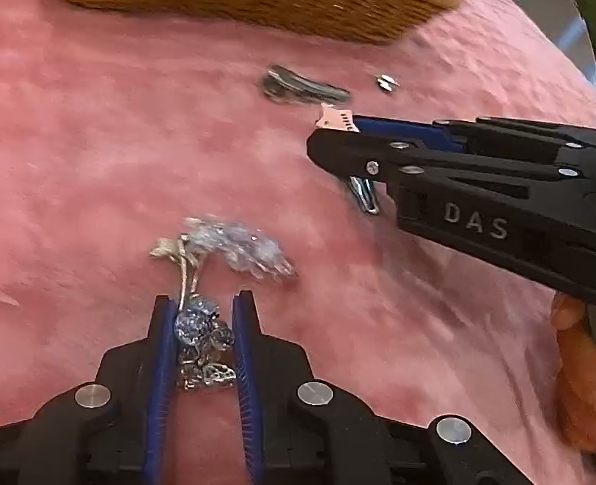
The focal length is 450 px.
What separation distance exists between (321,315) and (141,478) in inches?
3.58

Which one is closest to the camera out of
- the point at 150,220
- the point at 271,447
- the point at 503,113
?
the point at 271,447

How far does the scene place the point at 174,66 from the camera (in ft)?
0.616

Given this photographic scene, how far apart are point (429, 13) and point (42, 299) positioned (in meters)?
0.282

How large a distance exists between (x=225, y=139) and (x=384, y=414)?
4.66 inches

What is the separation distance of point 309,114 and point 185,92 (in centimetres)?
6.1

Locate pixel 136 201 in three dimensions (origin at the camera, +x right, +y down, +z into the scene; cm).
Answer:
(-5.2, -1.3, 14.0)

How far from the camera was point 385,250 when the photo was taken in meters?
0.178

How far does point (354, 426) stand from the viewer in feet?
0.241

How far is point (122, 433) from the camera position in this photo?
6.9cm

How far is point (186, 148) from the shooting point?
0.533 ft

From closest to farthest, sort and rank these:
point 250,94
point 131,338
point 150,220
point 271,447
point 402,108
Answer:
point 271,447, point 131,338, point 150,220, point 250,94, point 402,108

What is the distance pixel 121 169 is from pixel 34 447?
10.6cm

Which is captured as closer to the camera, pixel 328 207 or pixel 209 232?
pixel 209 232

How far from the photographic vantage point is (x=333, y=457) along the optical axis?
0.218 ft

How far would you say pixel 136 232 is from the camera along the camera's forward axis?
0.133m

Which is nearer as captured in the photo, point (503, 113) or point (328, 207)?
point (328, 207)

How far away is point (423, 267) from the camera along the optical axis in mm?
183

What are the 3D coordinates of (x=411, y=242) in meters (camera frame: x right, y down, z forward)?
(0.049, 0.001, 0.189)

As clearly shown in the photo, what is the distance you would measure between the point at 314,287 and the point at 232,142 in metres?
0.067

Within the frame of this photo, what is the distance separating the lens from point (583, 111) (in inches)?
20.53

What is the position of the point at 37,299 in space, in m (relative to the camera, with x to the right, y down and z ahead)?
(-0.068, 0.017, 0.106)

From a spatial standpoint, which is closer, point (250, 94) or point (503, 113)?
point (250, 94)
